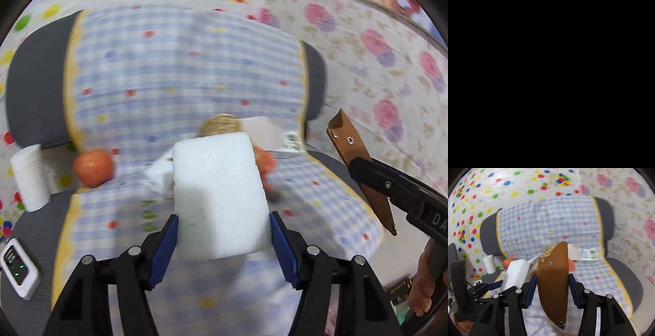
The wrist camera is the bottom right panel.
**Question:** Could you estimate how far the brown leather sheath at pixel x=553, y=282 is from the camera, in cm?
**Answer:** 11.6 cm

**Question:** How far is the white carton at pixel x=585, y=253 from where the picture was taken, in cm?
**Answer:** 36.8 cm

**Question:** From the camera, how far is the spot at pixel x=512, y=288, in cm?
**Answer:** 14.8 cm

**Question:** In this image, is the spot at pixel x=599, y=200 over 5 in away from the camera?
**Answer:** Yes

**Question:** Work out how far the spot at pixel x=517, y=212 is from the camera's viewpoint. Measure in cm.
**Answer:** 33.9 cm

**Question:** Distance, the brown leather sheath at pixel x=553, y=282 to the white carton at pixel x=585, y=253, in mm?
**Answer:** 303 mm

